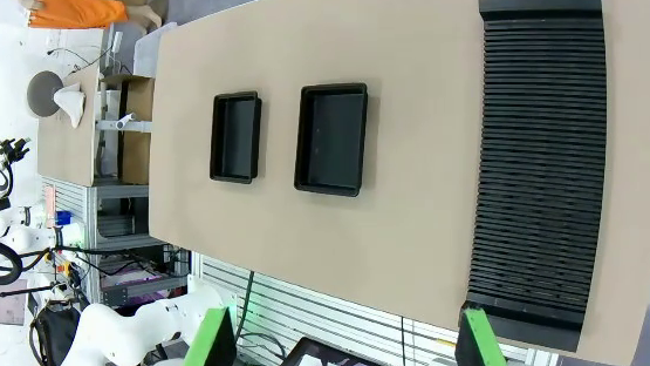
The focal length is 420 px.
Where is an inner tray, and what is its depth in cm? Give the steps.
Position in the image: (333, 109)
Opposite edges: (326, 194), (335, 84)
Size in the image = sqrt((335 - 326)^2 + (194 - 84)^2) = 110 px
Physical size: about 19.2 cm
Distance = focal length * physical size / size in the image = 420 * 19.2 / 110 = 73.3 cm
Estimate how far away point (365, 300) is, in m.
0.723
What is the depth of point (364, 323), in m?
0.891
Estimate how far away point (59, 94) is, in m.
1.788
